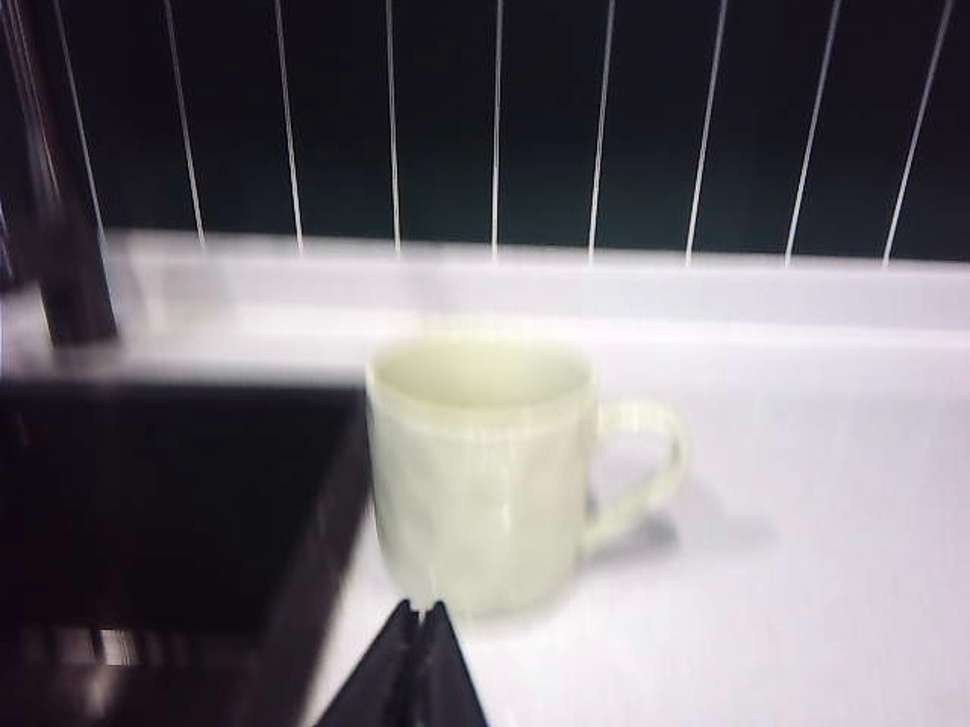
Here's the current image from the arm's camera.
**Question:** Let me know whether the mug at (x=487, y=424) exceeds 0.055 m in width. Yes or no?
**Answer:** yes

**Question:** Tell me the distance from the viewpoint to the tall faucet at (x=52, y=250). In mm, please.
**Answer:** I'd say 451 mm.

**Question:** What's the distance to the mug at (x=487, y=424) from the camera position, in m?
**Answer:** Looks like 0.236 m.

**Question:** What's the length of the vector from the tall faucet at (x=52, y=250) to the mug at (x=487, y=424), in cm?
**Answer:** Roughly 36.9 cm.

